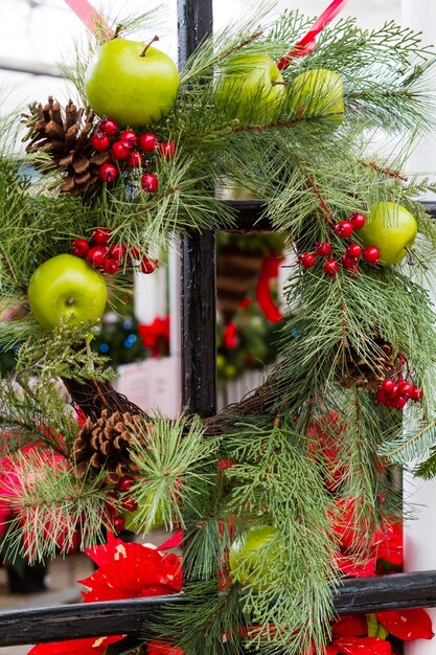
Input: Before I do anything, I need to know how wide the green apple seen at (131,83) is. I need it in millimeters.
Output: roughly 73 millimeters
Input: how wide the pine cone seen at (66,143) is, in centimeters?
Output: roughly 6 centimeters
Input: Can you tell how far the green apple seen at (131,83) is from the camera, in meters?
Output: roughly 1.04 meters
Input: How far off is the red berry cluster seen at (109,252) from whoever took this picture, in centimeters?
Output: roughly 106 centimeters
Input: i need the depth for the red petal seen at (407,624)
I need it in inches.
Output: roughly 51 inches
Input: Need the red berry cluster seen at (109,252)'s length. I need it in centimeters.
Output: roughly 8 centimeters
